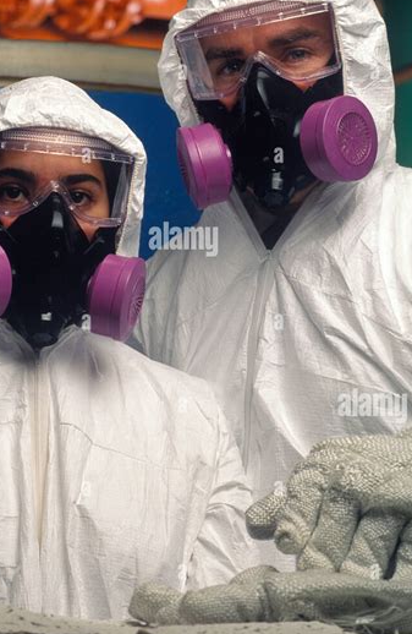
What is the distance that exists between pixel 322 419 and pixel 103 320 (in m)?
0.53

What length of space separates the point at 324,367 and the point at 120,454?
1.61 ft

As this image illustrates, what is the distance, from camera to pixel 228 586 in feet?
6.99

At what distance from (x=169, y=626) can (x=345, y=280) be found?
1.08m

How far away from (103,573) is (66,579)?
0.21 feet

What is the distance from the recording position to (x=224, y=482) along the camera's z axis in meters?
2.70

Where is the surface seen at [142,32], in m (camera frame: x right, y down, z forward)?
(-0.17, -0.75, 3.98)

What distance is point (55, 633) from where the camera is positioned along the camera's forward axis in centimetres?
196

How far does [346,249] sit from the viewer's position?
3.01 m

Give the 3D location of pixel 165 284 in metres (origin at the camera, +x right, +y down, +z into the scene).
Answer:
(-0.09, -0.07, 3.21)

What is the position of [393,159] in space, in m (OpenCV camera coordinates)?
(0.39, -0.33, 3.14)

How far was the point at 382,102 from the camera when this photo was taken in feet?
10.2

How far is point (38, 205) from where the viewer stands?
2.64 metres

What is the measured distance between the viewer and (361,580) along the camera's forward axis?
2.04m

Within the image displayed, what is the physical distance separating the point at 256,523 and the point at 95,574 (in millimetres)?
452

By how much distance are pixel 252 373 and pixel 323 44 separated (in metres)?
0.68

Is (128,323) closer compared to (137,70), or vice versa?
(128,323)

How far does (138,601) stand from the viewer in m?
2.25

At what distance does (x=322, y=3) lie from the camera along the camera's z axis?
9.96 ft

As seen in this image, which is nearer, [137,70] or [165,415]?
[165,415]
